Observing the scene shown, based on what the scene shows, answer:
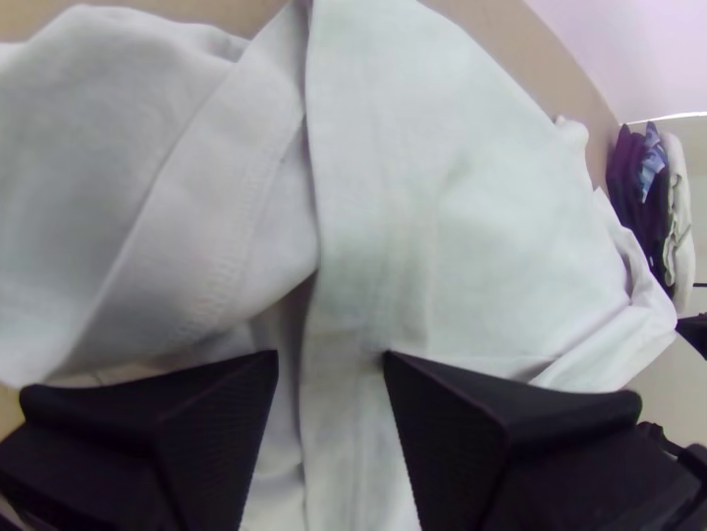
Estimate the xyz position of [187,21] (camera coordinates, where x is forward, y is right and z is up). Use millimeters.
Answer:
(92, -61, 93)

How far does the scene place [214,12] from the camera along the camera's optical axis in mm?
97

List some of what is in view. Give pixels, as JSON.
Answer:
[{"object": "shirt", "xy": [431, 246]}]

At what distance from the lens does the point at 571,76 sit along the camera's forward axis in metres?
0.35

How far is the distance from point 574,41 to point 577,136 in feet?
1.26

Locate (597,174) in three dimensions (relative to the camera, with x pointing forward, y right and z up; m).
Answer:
(0.368, 0.340, 0.126)

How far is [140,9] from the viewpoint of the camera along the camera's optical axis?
0.262ft

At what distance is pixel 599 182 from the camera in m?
0.37

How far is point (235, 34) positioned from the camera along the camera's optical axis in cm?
10.3

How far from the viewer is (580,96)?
0.36 metres

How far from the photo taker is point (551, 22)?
33.8cm

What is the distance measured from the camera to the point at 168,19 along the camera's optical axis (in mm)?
87
